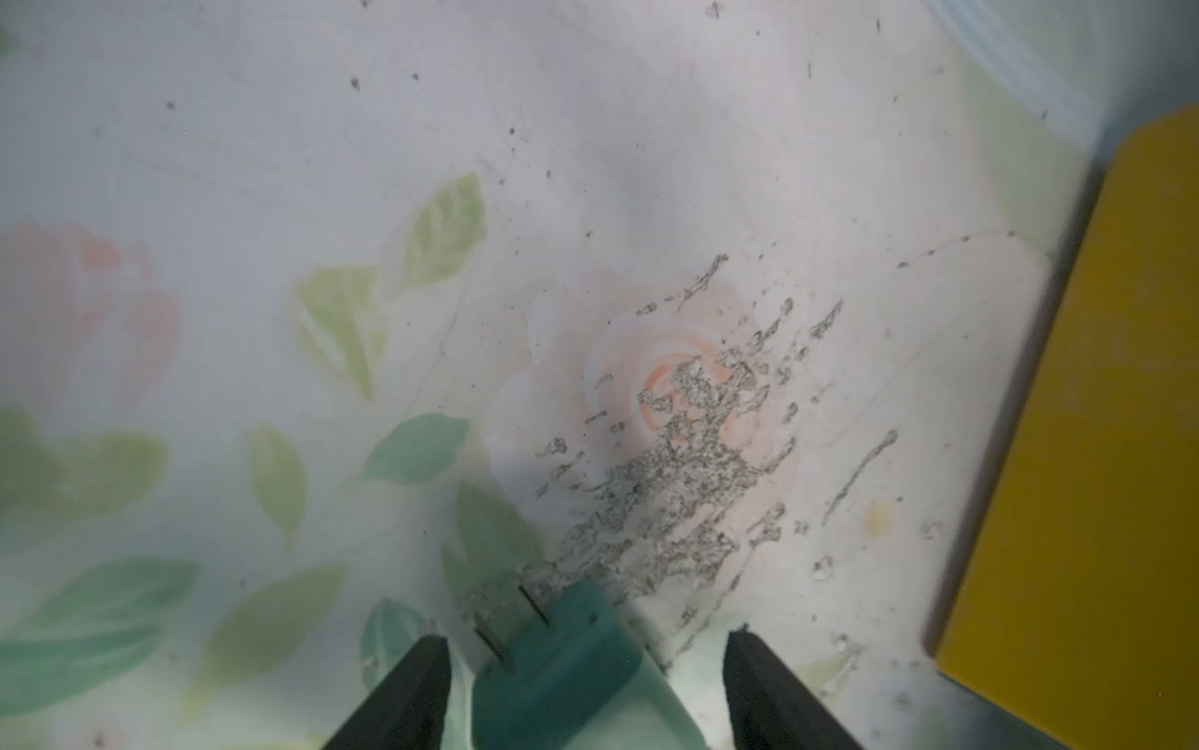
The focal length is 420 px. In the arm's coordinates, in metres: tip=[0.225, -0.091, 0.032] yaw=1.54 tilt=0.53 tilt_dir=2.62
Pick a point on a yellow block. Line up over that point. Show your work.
Yellow block: at (1071, 634)
Where the gripper would land: (567, 592)
Gap right in the image ~ 0.141 m
Gap up in the image ~ -0.014 m
Image right, in the arm's axes = (cos(yaw), sin(yaw)) = (cos(1.54), sin(1.54)) = (0.031, 1.000)
Image up, in the arm's axes = (-sin(yaw), cos(yaw)) = (-1.000, 0.031)
Move = gap right * image right + gap up * image up = 0.141 * (0.031, 1.000) + (-0.014) * (-1.000, 0.031) = (0.018, 0.141) m
Goal = tip + move = (0.225, -0.091) + (0.018, 0.141) = (0.243, 0.050) m
Length of the move = sqrt(0.018**2 + 0.141**2) = 0.142 m
Already lined up (within 0.02 m)? 0.142 >= 0.02, so no
